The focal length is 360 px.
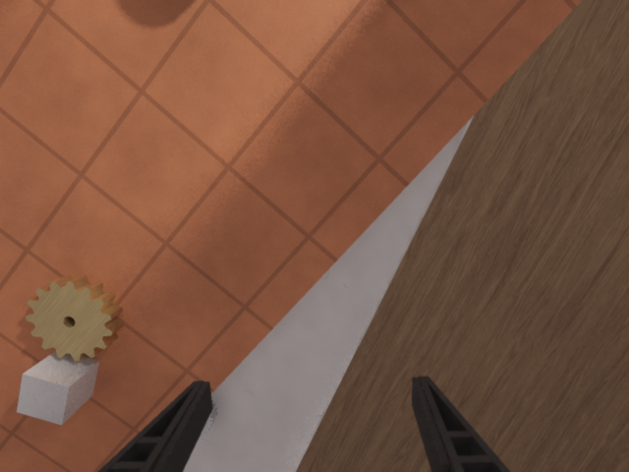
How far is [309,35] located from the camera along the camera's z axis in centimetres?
18.0

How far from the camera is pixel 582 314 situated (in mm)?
1007

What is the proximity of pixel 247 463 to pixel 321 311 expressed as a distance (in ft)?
0.401

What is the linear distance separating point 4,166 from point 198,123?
11.2 cm

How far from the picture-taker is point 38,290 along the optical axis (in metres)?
0.210

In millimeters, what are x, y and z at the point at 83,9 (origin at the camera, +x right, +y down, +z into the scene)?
(-115, -113, 186)

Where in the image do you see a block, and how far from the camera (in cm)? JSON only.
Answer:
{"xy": [57, 387], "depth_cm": 20.7}

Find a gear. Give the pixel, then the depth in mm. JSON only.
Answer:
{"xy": [75, 317], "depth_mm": 213}

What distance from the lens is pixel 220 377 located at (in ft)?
0.747

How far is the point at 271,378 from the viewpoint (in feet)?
0.748

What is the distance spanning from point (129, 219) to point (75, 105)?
2.54 inches

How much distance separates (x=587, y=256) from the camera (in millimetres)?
968

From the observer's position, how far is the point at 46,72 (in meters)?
0.195

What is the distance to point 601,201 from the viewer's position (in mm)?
933

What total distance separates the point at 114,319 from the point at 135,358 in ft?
0.094

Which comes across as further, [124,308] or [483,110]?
[483,110]

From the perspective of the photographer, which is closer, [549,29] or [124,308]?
[549,29]

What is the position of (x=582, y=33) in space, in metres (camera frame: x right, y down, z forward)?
(0.666, -0.500, 0.850)
